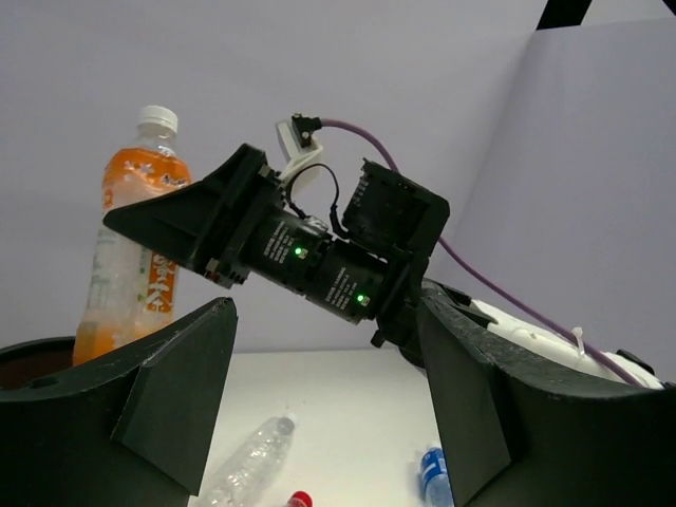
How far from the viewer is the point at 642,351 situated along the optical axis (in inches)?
30.26

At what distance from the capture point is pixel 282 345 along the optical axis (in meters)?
1.01

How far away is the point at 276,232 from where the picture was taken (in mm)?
306

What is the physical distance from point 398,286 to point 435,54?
0.79m

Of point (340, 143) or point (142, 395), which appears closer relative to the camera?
point (142, 395)

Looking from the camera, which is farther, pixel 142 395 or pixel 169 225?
pixel 169 225

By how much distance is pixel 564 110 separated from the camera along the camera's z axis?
933 mm

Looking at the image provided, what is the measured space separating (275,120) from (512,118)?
62.5 centimetres

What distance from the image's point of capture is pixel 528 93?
1014mm

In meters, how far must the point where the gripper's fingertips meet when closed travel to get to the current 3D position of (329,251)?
0.16

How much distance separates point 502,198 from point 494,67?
0.32 metres

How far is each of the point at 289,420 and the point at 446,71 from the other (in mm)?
813

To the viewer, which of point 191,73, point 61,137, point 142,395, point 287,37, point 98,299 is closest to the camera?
point 142,395

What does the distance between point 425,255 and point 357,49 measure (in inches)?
25.68

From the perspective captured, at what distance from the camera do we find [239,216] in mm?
300

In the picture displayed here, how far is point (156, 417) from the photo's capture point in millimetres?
87

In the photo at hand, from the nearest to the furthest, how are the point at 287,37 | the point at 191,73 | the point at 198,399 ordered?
the point at 198,399 < the point at 191,73 < the point at 287,37

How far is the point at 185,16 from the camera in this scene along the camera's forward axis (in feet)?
2.11

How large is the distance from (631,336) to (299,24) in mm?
852

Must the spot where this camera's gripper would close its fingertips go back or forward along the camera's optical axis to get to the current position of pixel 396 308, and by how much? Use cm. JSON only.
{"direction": "forward", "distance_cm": 15.1}

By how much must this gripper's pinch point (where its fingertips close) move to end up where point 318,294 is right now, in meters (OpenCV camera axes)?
(-0.011, 0.009, 0.158)

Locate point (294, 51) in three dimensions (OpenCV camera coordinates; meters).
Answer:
(-0.085, -0.380, 0.749)

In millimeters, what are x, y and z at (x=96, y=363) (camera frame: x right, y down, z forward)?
(-52, 22, 88)

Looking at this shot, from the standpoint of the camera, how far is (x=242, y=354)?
93.4 centimetres

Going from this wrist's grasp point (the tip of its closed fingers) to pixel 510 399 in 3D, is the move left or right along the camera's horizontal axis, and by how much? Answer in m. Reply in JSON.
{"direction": "right", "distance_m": 0.035}

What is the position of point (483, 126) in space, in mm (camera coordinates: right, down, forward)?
(368, -345, 1064)
